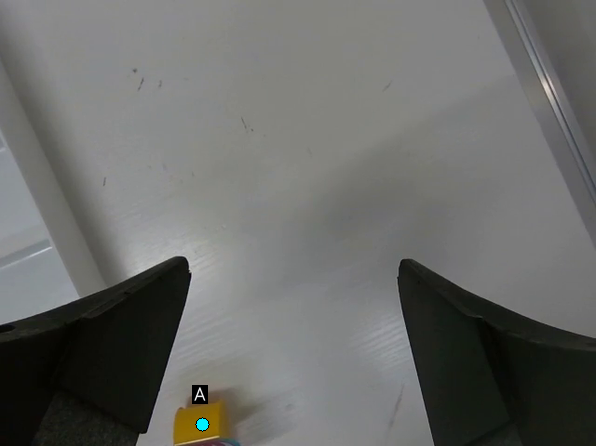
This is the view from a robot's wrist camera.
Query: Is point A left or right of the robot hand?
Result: Left, that's it.
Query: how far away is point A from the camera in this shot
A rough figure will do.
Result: 252 millimetres or so.
